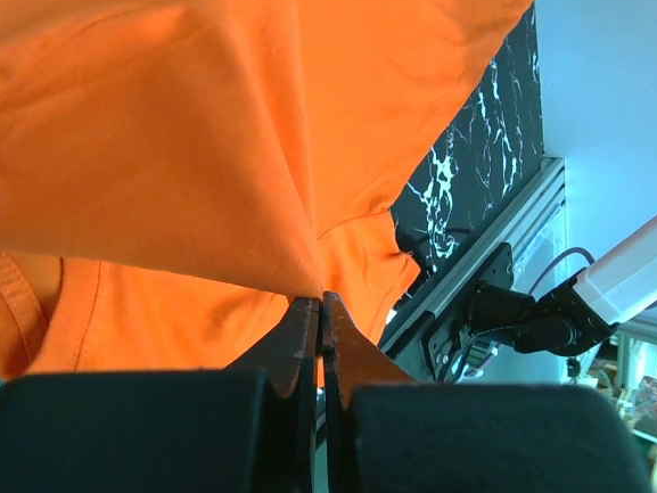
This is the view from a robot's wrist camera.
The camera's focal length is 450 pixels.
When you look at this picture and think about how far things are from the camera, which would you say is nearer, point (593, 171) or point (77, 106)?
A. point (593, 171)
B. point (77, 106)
B
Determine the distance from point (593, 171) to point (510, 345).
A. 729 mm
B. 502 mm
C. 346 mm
C
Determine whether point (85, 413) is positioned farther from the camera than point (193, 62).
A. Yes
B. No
B
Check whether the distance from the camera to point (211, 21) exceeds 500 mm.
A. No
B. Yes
A
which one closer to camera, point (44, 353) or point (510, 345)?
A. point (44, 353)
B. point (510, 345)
A
